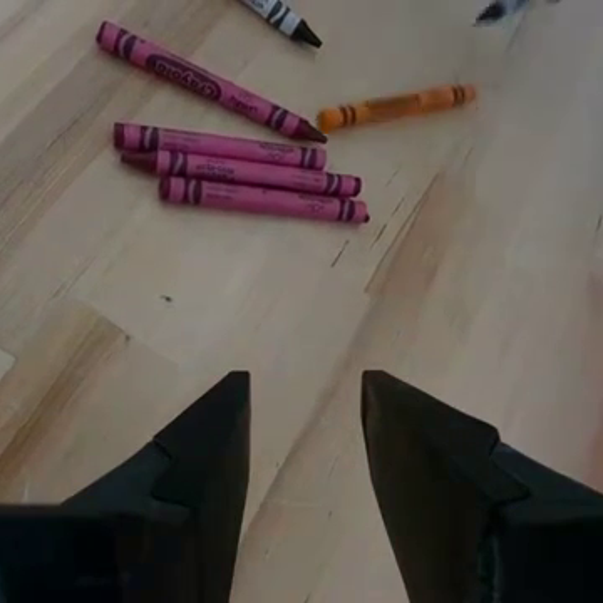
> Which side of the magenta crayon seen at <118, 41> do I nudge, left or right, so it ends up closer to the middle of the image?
Left.
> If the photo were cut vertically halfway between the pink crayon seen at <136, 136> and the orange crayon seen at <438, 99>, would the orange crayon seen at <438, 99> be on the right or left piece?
Right.
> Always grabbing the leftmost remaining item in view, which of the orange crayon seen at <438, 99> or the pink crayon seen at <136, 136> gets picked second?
The orange crayon.
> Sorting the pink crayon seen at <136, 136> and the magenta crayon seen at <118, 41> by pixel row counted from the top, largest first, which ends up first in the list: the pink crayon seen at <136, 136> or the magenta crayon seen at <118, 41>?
The pink crayon.
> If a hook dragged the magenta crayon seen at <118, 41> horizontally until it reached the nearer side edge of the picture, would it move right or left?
Left.
